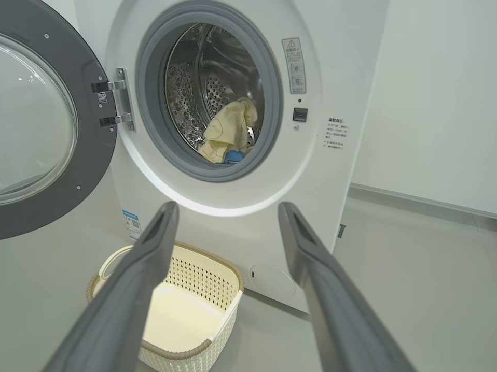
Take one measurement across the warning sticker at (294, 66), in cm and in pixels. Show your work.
Real size ≈ 7.4 cm
Endpoints: (290, 38), (299, 92)
Size in pixels = √((299 − 290)² + (92 − 38)²) = 55 px
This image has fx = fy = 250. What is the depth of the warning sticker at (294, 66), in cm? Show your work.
Distance from the camera = focal length × real size / size in pixels = 250 × 7.4 / 55 = 33.6 cm
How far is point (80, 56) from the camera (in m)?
0.46
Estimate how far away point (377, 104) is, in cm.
80.3
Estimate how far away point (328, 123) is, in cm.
36.1
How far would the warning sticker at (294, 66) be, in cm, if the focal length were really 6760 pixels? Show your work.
Distance from the camera = focal length × real size / size in pixels = 6760 × 7.4 / 55 = 909.5 cm
